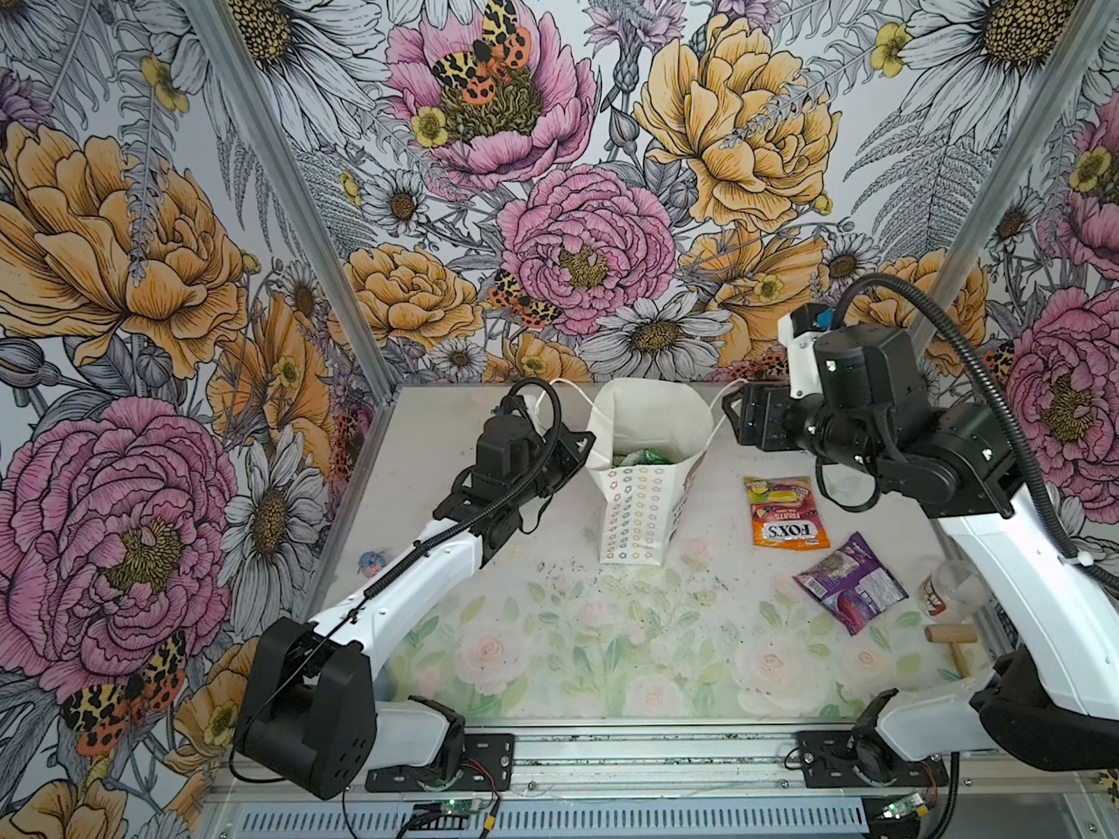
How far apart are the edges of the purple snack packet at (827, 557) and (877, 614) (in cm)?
11.5
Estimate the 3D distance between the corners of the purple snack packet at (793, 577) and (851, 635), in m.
0.125
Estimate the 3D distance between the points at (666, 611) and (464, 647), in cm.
33.8
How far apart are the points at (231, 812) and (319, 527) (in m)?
0.451
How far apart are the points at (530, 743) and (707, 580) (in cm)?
38.0
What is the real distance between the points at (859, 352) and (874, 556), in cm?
64.4
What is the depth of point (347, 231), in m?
0.981
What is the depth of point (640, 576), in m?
0.943
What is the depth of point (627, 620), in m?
0.890
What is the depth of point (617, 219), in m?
0.972
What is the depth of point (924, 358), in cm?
115.7
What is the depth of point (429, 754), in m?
0.625
